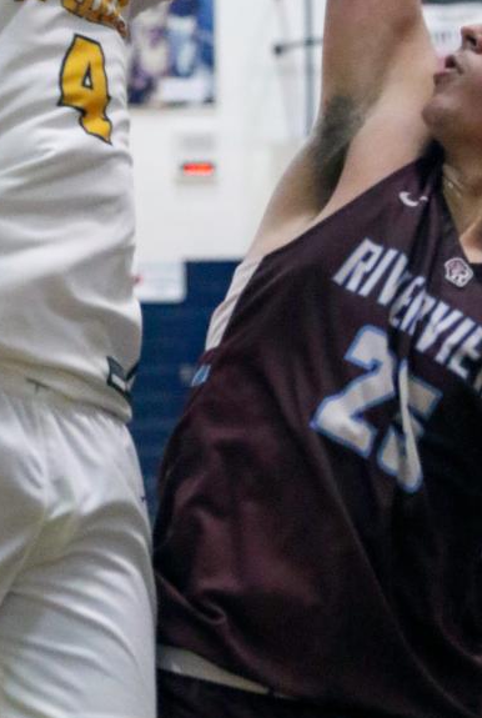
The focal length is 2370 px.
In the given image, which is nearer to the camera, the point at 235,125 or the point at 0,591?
the point at 0,591

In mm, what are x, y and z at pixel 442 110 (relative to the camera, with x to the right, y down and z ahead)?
(241, -297, 2827)

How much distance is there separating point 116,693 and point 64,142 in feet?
1.97

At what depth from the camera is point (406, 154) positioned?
2.84m

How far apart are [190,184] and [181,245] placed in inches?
13.7

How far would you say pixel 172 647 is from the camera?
8.77 feet

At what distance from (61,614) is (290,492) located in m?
0.29

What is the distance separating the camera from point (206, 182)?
13266 millimetres

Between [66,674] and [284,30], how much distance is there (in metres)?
11.0

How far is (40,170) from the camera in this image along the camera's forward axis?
2587mm

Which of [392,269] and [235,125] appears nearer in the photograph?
[392,269]

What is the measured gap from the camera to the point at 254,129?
524 inches

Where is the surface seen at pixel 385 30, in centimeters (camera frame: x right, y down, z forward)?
(18, -41, 294)

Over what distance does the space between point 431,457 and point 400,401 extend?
0.07 m

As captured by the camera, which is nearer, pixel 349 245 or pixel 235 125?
pixel 349 245

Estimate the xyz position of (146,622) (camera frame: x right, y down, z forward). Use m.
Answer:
(-0.10, 0.29, 2.62)

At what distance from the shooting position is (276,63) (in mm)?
13281

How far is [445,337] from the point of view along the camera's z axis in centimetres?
265

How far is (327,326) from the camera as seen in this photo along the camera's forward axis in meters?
2.69

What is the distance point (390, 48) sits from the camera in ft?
9.66

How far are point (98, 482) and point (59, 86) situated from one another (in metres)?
0.44
